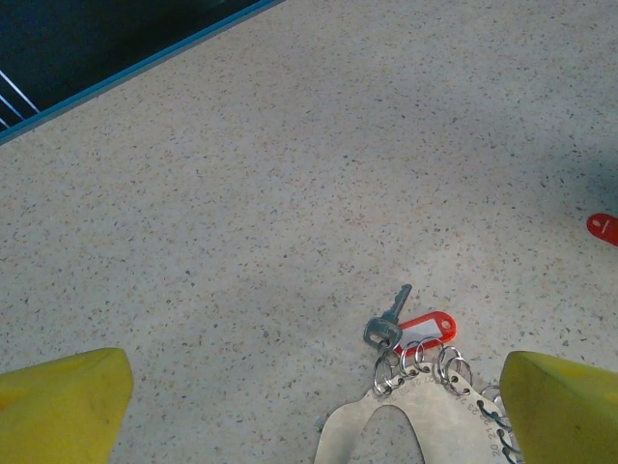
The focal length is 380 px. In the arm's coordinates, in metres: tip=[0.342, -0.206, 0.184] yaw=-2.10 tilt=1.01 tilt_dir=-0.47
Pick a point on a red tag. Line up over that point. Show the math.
Red tag: pixel (602, 224)
Spot straight below the gripper: (339, 422)
Offset right in the picture ≈ 0.204 m
Offset up in the picture ≈ 0.133 m
Picture right, in the arm's axes = (cos(yaw), sin(yaw)) = (cos(-2.10), sin(-2.10)) = (-0.505, -0.863)
Picture up, in the arm's axes = (-sin(yaw), cos(yaw)) = (0.863, -0.505)
Move = offset right · picture right + offset up · picture up = 0.204 · (-0.505, -0.863) + 0.133 · (0.863, -0.505) = (0.012, -0.243) m
Goal = tip + move = (0.342, -0.206) + (0.012, -0.243) = (0.354, -0.449) m
Length of the move = √(0.012² + (-0.243)²) = 0.243 m
Lined up already (within 0.02 m)? 0.243 ≥ 0.02, so no
